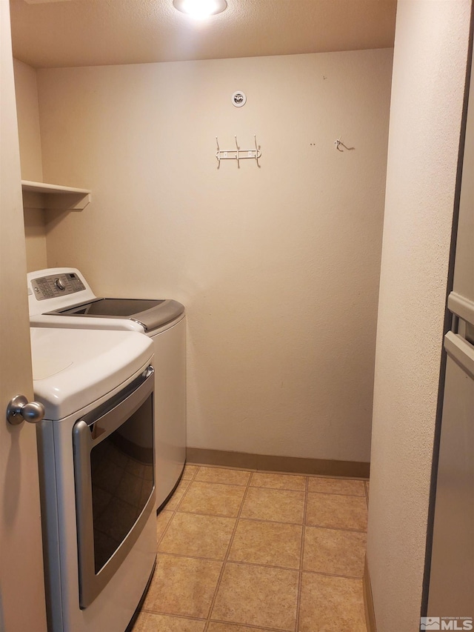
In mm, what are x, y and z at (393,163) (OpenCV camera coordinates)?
(465, -453, 1442)

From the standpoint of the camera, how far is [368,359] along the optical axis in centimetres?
260

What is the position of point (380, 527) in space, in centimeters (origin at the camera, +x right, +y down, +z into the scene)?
(45, 66, 151)

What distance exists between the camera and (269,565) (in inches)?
79.1

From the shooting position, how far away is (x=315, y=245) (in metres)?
2.55

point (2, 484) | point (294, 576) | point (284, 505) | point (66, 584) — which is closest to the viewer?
point (2, 484)

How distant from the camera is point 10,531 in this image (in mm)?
1071

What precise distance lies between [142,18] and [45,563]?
2004 mm

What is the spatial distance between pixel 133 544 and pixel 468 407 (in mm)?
1298

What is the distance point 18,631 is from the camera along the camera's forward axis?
3.65 feet

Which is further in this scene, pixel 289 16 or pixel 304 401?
pixel 304 401

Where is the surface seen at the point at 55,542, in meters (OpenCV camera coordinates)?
(-0.47, 0.58, 1.25)

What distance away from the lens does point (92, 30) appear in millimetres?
2109

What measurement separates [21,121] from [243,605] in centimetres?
251

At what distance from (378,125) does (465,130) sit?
1.75m

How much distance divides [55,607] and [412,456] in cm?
99

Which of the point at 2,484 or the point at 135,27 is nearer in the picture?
the point at 2,484

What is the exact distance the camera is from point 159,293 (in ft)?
9.01

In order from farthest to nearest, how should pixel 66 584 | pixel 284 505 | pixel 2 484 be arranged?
pixel 284 505, pixel 66 584, pixel 2 484

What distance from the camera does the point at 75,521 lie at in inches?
50.4

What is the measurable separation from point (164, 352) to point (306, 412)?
2.96ft

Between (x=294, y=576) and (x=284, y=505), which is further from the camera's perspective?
(x=284, y=505)

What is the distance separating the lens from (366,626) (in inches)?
66.3
